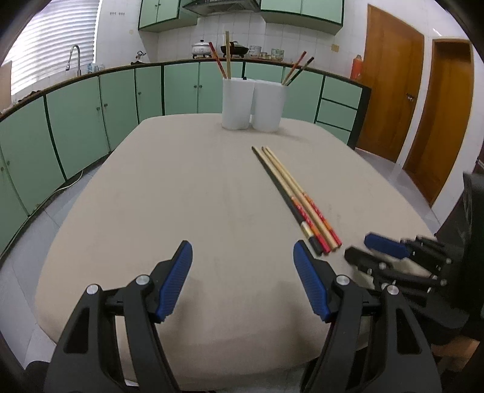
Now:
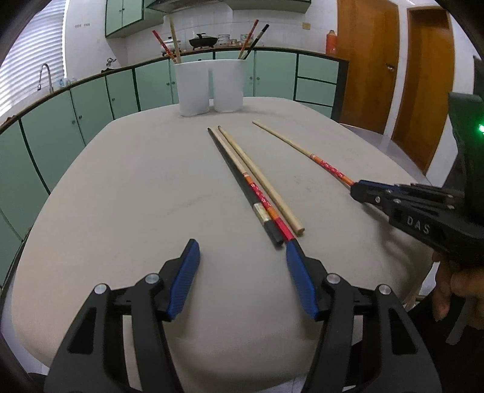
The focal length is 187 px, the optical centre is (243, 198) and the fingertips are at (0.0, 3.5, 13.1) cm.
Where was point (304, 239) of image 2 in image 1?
[335, 253]
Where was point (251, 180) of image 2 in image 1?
[297, 203]
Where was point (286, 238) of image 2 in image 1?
[325, 251]
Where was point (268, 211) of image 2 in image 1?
[311, 228]
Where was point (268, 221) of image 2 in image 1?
[312, 236]
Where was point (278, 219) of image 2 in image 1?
[318, 236]
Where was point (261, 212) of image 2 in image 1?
[307, 229]
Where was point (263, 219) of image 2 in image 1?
[308, 235]
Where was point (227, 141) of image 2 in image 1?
[272, 163]
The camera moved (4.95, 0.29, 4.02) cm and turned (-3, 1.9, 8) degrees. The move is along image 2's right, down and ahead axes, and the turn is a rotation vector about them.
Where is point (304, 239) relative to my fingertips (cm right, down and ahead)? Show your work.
Match in image 1: (335, 253)
Lens distortion: too large to triangulate
Estimated depth ≈ 13.1 cm
Right of the camera ≈ 4.6 cm
Down from the camera ≈ 3.1 cm
Offset = (right, down, depth) − fingertips = (4.6, 3.1, 13.1) − (0.0, 3.5, 13.1) = (4.6, -0.4, 0.0) cm
Between the fingers? maybe
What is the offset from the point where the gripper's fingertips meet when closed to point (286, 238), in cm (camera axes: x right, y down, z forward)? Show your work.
Match in image 1: (325, 251)
Lens distortion: too large to triangulate
Estimated depth ≈ 12.4 cm
Right of the camera ≈ 3.0 cm
Down from the camera ≈ 2.8 cm
Offset = (right, down, depth) − fingertips = (3.0, 2.8, 12.4) − (0.0, 3.5, 13.1) = (3.0, -0.7, -0.7) cm
Between the fingers? maybe
